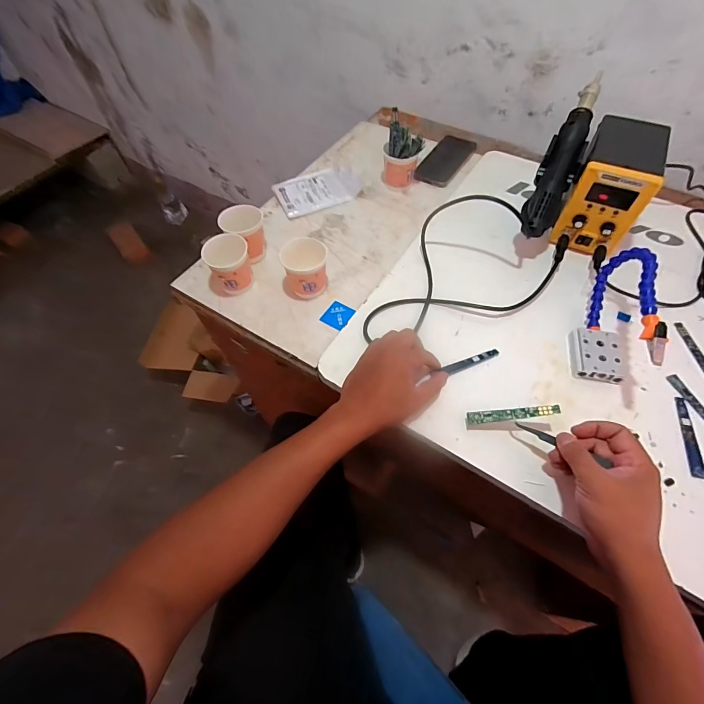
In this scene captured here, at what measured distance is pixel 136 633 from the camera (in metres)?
0.266

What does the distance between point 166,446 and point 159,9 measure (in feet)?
4.307

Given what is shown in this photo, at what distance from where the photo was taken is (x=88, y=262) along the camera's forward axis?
4.881ft

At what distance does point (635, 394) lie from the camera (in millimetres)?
471

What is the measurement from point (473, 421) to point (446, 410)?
1.39 inches

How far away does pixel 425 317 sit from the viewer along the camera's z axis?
53.8cm

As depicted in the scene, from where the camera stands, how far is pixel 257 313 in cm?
57.6

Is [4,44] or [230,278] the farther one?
[4,44]

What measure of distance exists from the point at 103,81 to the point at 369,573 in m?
2.073

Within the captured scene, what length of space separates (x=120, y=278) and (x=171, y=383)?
0.650 m

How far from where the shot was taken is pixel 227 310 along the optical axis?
1.889ft

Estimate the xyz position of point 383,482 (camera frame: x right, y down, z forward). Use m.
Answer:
(0.089, 0.364, 1.025)

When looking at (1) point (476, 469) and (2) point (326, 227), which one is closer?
(1) point (476, 469)

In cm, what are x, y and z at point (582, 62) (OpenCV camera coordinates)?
(41.4, -52.2, 66.3)

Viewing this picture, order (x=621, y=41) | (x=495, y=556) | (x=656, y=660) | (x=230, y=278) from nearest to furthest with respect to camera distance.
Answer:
(x=656, y=660)
(x=230, y=278)
(x=621, y=41)
(x=495, y=556)

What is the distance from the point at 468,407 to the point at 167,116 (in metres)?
1.619

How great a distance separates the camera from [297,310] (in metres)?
0.578

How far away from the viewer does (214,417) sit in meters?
1.197

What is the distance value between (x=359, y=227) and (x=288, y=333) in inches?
10.10

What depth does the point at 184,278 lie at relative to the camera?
0.615m

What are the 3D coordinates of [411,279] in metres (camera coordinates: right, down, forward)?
(0.092, -0.113, 0.575)

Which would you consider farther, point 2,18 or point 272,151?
point 2,18

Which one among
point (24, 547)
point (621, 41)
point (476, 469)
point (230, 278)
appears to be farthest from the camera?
point (24, 547)
